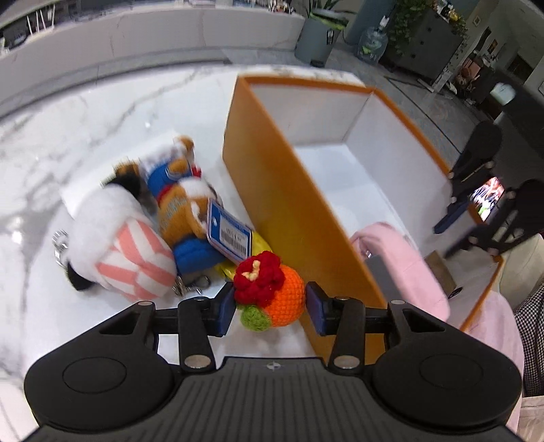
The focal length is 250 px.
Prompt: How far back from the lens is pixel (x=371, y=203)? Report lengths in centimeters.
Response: About 32.6 cm.

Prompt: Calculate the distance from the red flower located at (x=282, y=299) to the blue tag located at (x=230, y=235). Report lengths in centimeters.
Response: Roughly 7.2 cm in a straight line.

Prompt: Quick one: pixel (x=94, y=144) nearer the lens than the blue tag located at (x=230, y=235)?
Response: No.

